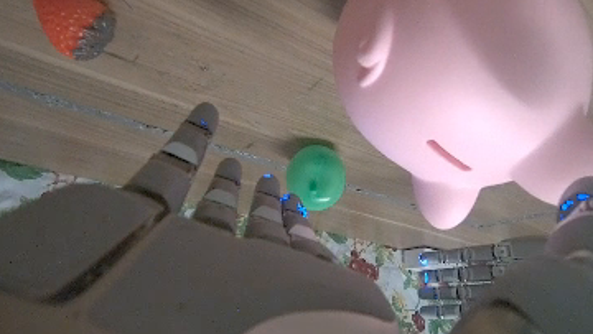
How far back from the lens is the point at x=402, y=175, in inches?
~19.3 inches
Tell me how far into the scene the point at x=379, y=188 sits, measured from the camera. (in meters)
~0.546 meters
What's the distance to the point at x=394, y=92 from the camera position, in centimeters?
~15.2 centimeters
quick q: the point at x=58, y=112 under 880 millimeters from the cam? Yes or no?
yes
